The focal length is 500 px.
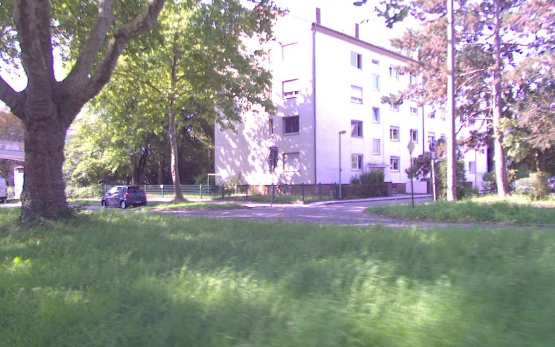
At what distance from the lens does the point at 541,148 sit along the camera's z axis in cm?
2702

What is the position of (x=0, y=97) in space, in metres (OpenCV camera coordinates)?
(-6.03, -1.61, 10.66)

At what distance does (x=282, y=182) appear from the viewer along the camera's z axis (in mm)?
38658

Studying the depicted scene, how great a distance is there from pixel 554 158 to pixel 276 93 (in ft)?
65.6

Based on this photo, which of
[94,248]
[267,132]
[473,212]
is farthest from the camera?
[267,132]

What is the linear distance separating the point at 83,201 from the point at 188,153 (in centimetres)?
4389

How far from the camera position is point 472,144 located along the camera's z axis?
3162 centimetres

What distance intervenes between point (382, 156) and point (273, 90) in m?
12.0

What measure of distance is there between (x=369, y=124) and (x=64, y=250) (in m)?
37.2

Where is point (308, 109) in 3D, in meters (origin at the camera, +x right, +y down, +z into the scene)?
(2.26, -4.65, 37.06)

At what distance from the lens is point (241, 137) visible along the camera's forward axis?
41.8 meters

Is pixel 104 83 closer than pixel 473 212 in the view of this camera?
Yes

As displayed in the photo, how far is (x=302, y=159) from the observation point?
37.3 m

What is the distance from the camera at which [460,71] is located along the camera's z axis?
82.2 feet

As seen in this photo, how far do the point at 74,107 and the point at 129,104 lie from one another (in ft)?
105

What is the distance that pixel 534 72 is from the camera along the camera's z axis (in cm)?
2321

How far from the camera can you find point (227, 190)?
42063mm

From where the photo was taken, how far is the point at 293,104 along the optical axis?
3800cm

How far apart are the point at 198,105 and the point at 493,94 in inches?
1048

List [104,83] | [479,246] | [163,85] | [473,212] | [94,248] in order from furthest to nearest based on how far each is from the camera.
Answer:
[163,85], [473,212], [104,83], [94,248], [479,246]

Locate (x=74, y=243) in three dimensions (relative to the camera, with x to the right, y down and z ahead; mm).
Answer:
(-3432, 1157, 8286)

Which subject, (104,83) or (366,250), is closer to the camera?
(366,250)

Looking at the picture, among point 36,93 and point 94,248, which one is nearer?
point 94,248
